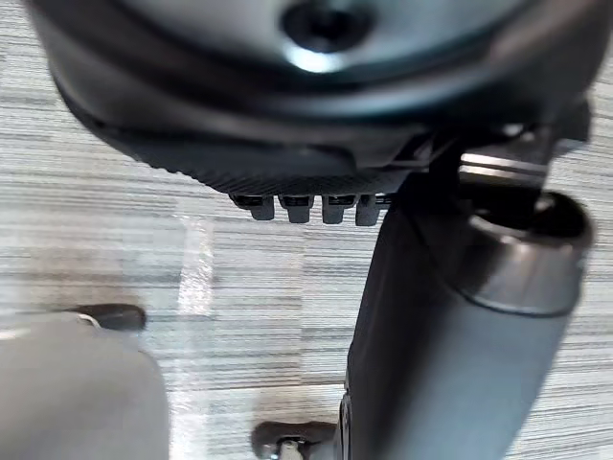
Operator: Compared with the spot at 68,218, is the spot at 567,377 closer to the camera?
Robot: nope
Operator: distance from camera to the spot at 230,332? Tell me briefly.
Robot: I'd say 20.0 inches.
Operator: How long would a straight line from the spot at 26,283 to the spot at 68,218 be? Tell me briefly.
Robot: ~4.8 inches
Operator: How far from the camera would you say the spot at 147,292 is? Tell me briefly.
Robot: Its depth is about 19.1 inches.
